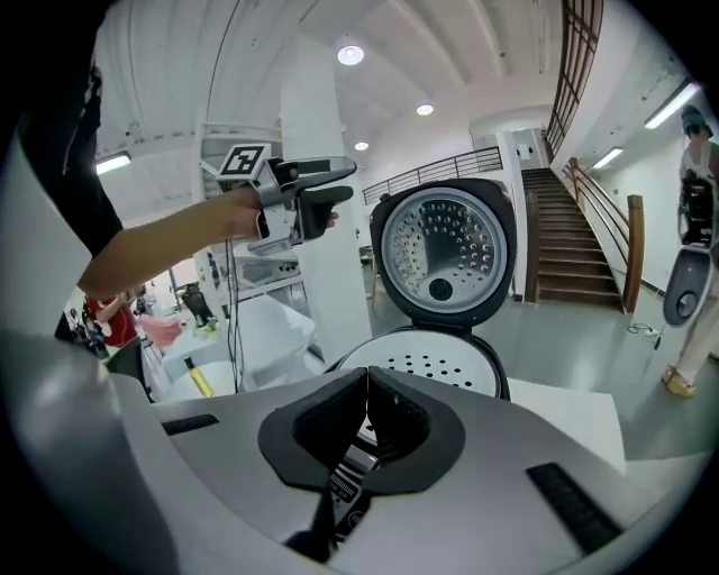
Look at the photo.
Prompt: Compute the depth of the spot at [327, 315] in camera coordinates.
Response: Around 83.4 centimeters.

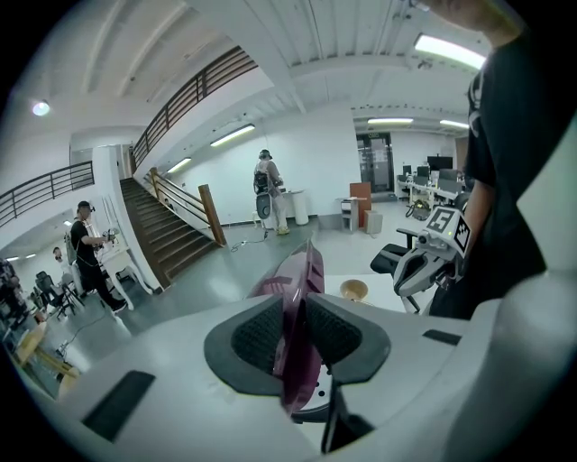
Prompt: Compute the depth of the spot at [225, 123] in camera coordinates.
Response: Around 238.4 centimeters.

